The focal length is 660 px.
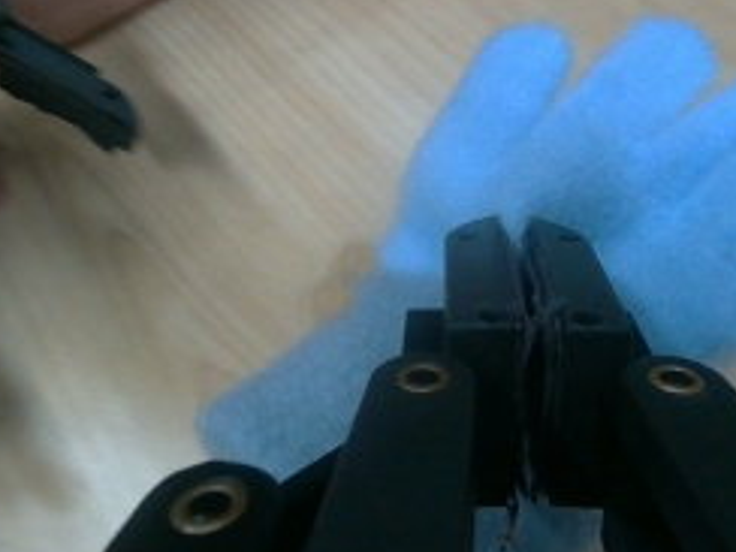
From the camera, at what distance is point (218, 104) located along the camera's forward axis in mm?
238

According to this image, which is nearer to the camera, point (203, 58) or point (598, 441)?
point (598, 441)

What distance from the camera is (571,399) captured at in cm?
7.6

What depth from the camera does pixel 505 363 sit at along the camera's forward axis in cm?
7.9

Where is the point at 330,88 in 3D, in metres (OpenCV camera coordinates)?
(-0.013, -0.066, 0.232)

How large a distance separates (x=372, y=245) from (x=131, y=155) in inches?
3.72

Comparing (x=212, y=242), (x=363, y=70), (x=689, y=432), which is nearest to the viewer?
(x=689, y=432)

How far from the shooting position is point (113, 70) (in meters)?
0.254

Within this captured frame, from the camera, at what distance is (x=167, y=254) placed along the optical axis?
21.4 centimetres

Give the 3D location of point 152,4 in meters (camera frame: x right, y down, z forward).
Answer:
(-0.085, -0.109, 0.268)

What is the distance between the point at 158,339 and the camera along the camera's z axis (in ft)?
0.660

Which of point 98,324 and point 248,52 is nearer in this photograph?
point 98,324

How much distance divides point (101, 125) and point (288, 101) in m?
0.065

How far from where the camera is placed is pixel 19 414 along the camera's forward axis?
19.9 centimetres

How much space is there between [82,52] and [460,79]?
14.6cm

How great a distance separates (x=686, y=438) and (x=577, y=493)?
0.87 inches

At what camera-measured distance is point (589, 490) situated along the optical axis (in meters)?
0.077

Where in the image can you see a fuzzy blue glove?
(695, 188)
